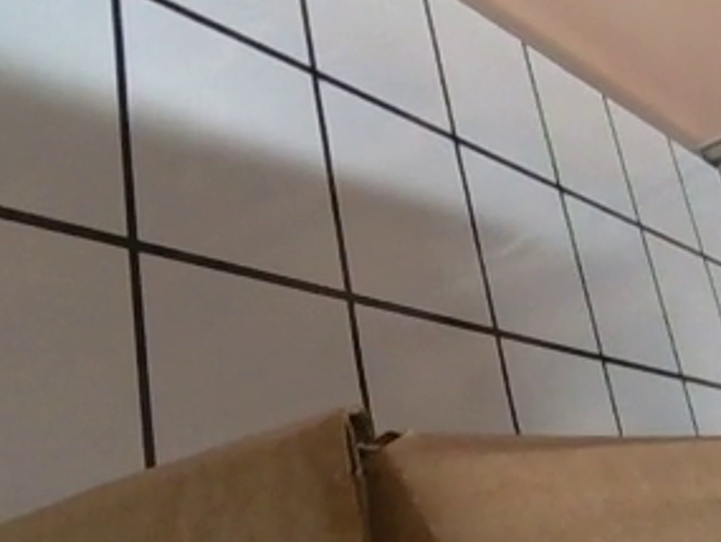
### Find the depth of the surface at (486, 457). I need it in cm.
It's roughly 11.9 cm from the lens.

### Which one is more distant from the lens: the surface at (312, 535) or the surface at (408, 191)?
It's the surface at (408, 191).

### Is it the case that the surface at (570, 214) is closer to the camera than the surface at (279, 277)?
no

